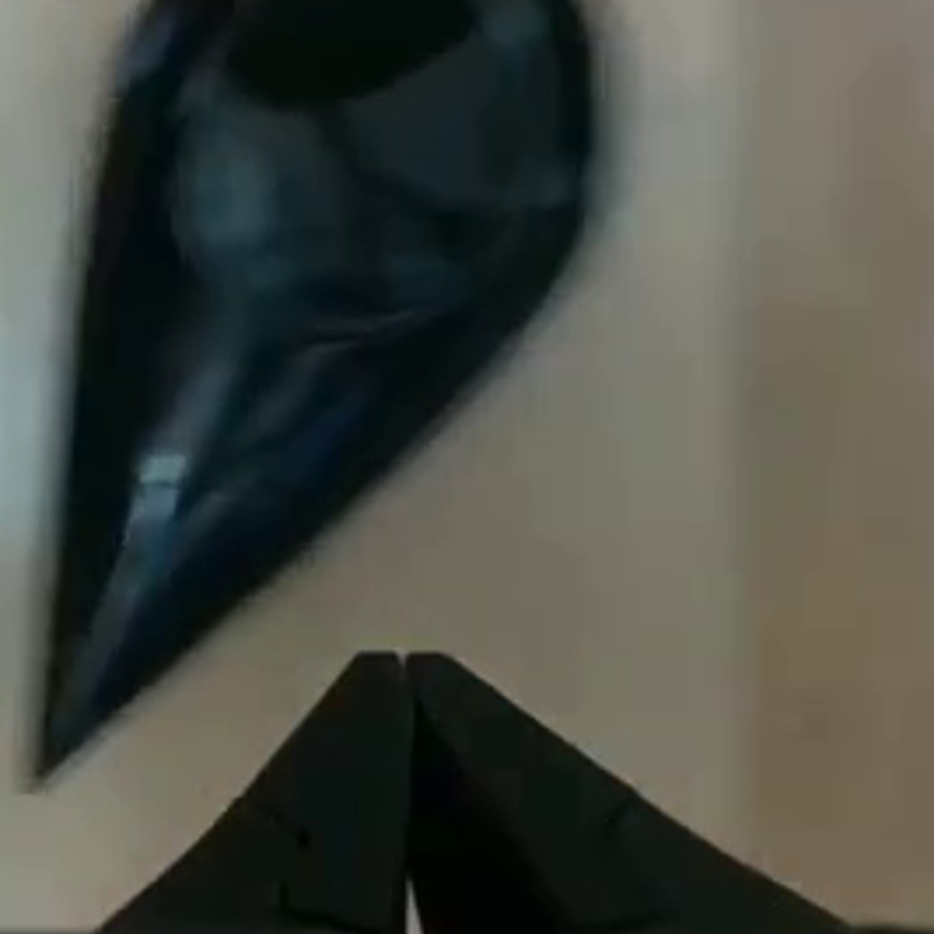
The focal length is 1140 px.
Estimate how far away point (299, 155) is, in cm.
10.8
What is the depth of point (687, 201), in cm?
12.9
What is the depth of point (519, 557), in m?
0.131
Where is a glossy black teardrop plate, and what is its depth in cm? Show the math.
Location: (348, 152)
Edges: (80, 307), (494, 353)
Apparent size = √((494 − 80)² + (353 − 307)²) = 417 px
Actual size ≈ 4.1 cm
Distance from the camera = focal length × actual size ÷ apparent size = 1140 × 4.1 ÷ 417 = 11.2 cm
